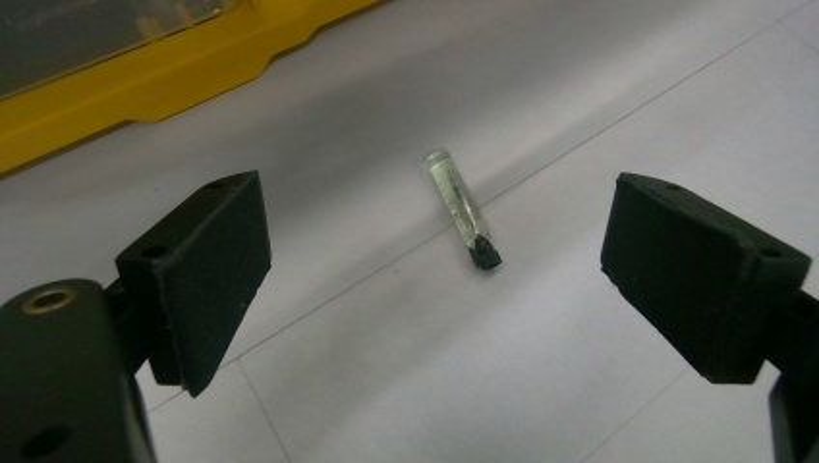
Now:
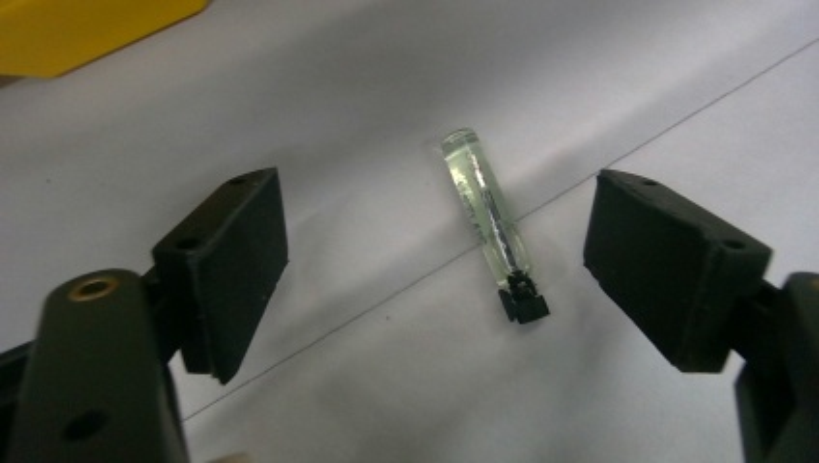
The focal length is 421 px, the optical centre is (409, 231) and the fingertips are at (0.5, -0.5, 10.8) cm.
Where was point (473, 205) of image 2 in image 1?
[449, 198]
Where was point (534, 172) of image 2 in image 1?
[493, 174]
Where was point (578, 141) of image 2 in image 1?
[526, 150]
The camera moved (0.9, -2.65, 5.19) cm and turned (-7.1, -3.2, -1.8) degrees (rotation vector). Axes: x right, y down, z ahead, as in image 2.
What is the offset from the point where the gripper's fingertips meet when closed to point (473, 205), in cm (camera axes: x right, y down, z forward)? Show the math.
Match in image 1: (449, 198)
Lens distortion: small
Without the rotation = (449, 198) rotated by (7.1, 3.2, 1.8) degrees = (476, 146)
Parallax in y = 146 - 205 = -59 px
Pixels from centre = 146 - 231 = -85 px
Depth = (focal length · move down - pixels from centre · move ahead) / parallax = (421 · (-2.65) - (-85) · 5.19) / (-59) = (-1115.65 - (-441.15)) / (-59) = -674.5 / (-59) = 11.4 cm
Right of the camera = (x - centre x) · depth / focal length = (473 - 409) · 11.4 / 421 = 1.7 cm
Down from the camera = (y - centre y) · depth / focal length = (205 - 231) · 11.4 / 421 = -0.7 cm
From the fingertips = (right, down, depth) - fingertips = (1.7, -0.7, 11.4) - (0.5, -0.5, 10.8) = (1.2, -0.2, 0.6) cm
Between the fingers? maybe
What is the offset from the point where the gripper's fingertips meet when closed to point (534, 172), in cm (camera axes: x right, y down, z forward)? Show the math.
Match in image 1: (493, 174)
Lens distortion: small
Without the rotation = (493, 174) rotated by (7.1, 3.2, 1.8) degrees = (523, 122)
Parallax in y = 122 - 172 = -50 px
Pixels from centre = 122 - 231 = -109 px
Depth = (focal length · move down - pixels from centre · move ahead) / parallax = (421 · (-2.65) - (-109) · 5.19) / (-50) = (-1115.65 - (-565.71)) / (-50) = -549.94 / (-50) = 11.0 cm
Right of the camera = (x - centre x) · depth / focal length = (534 - 409) · 11.0 / 421 = 3.3 cm
Down from the camera = (y - centre y) · depth / focal length = (172 - 231) · 11.0 / 421 = -1.5 cm
From the fingertips = (right, down, depth) - fingertips = (3.3, -1.5, 11.0) - (0.5, -0.5, 10.8) = (2.8, -1.0, 0.2) cm
Between the fingers? maybe
